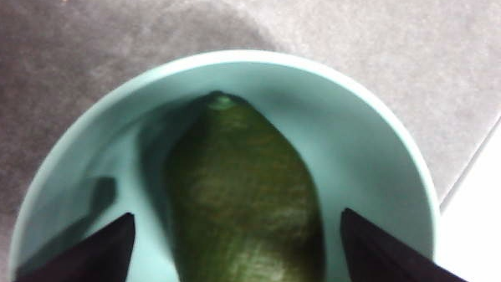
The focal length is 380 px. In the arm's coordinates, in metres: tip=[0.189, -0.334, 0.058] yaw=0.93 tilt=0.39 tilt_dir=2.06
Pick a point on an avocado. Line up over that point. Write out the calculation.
Avocado: pixel (246, 214)
Spot straight below the gripper: (242, 221)
Error right in the image ≈ -0.002 m
Error up in the image ≈ 0.006 m
Image right, in the arm's axes = (cos(yaw), sin(yaw)) = (cos(0.93), sin(0.93)) = (0.598, 0.802)
Image up, in the arm's axes = (-sin(yaw), cos(yaw)) = (-0.802, 0.598)
Move = error right * image right + error up * image up = -0.002 * (0.598, 0.802) + 0.006 * (-0.802, 0.598) = (-0.006, 0.002) m
New position = tip + move = (0.189, -0.334) + (-0.006, 0.002) = (0.183, -0.332) m
Length of the move = sqrt((-0.006)^2 + 0.002^2) = 0.006 m
Lined up before the move (within 0.02 m)? 0.006 < 0.02, so yes
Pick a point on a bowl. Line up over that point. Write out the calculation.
Bowl: pixel (359, 156)
Spot straight below the gripper: (242, 221)
Error right in the image ≈ 0.042 m
Error up in the image ≈ 0.021 m
Image right, in the arm's axes = (cos(yaw), sin(yaw)) = (cos(0.93), sin(0.93)) = (0.598, 0.802)
Image up, in the arm's axes = (-sin(yaw), cos(yaw)) = (-0.802, 0.598)
Move = error right * image right + error up * image up = 0.042 * (0.598, 0.802) + 0.021 * (-0.802, 0.598) = (0.008, 0.046) m
New position = tip + move = (0.189, -0.334) + (0.008, 0.046) = (0.197, -0.288) m
Length of the move = sqrt(0.008^2 + 0.046^2) = 0.047 m
Lined up before the move (within 0.02 m)? 0.047 >= 0.02, so no
